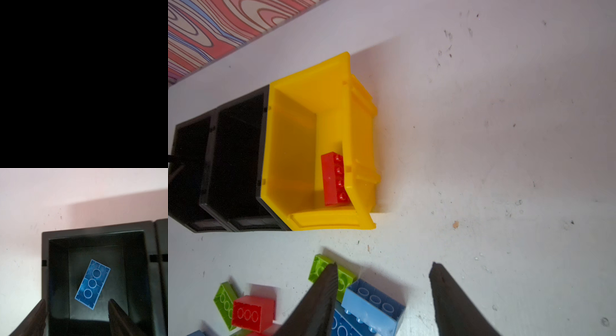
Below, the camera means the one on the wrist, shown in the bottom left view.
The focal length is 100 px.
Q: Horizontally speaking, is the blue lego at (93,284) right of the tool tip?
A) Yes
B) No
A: A
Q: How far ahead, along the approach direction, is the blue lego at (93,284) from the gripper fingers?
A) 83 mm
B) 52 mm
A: B
